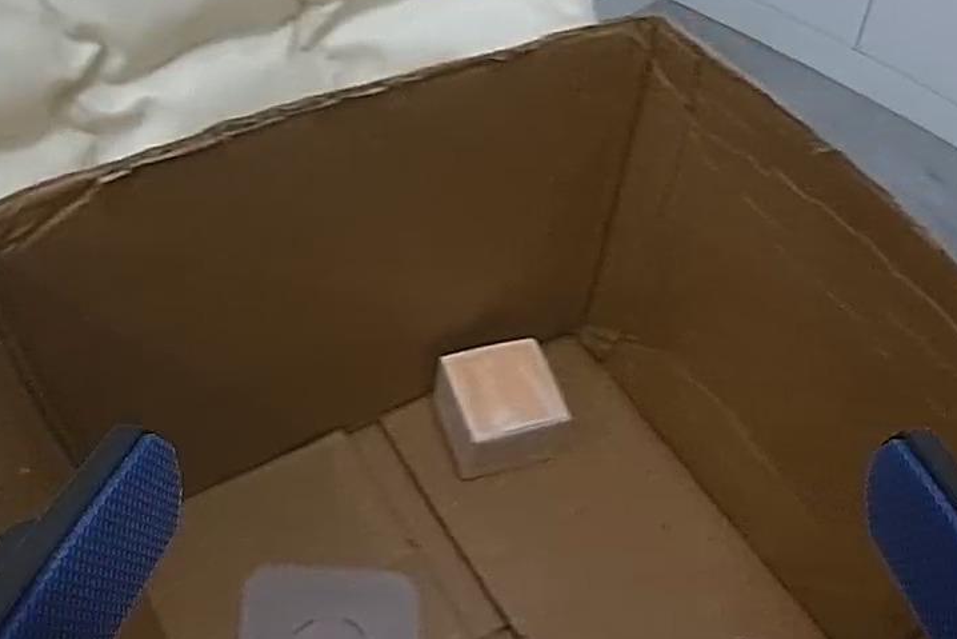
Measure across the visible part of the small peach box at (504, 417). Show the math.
True size ~ 6.2 cm
Edge pixels: (485, 347), (518, 466)
Size in pixels = sqrt((518 - 485)**2 + (466 - 347)**2) = 123 px
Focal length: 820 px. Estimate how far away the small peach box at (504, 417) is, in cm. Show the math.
Depth = focal length * true size / size in pixels = 820 * 6.2 / 123 = 41.3 cm
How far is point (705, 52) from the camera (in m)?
0.324
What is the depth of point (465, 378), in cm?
39.2
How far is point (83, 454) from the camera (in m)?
0.302
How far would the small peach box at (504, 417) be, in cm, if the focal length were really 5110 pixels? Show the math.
Depth = focal length * true size / size in pixels = 5110 * 6.2 / 123 = 257.6 cm
